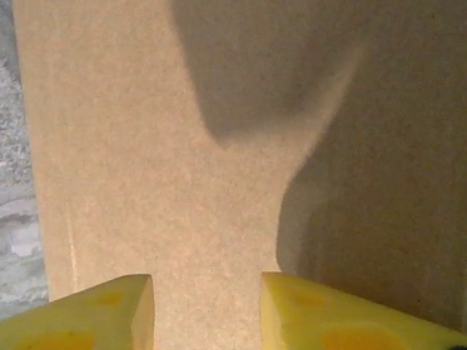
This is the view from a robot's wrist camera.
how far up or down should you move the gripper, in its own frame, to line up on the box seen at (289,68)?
4.0 cm up.
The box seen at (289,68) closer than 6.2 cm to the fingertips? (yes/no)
Yes.
